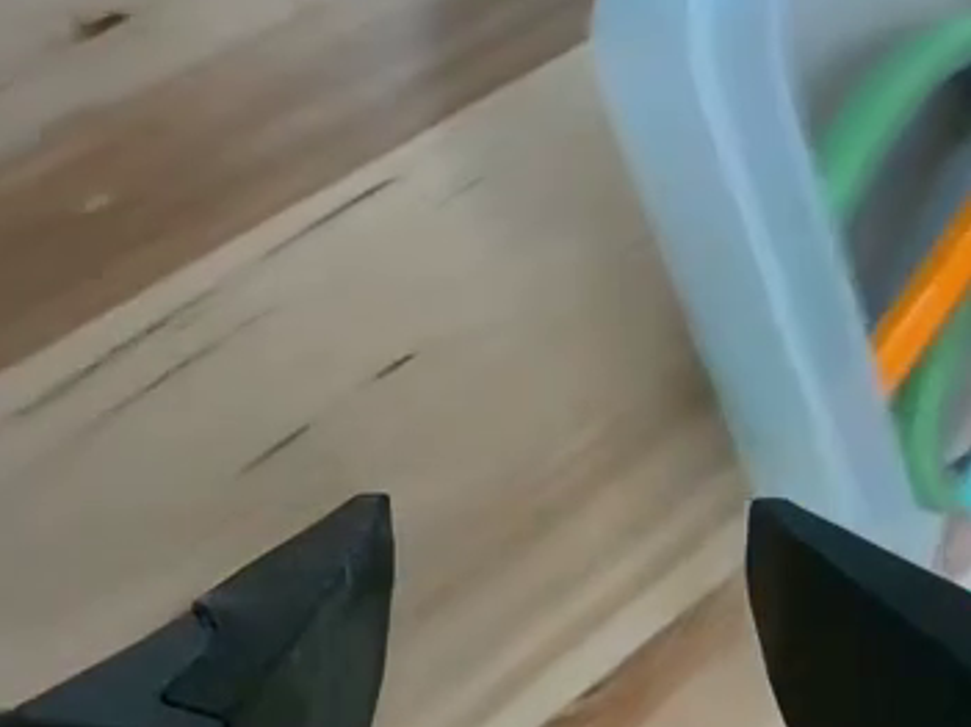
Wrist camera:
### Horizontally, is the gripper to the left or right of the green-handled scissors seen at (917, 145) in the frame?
Left.

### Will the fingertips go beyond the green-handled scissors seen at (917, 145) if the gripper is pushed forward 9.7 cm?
Yes.

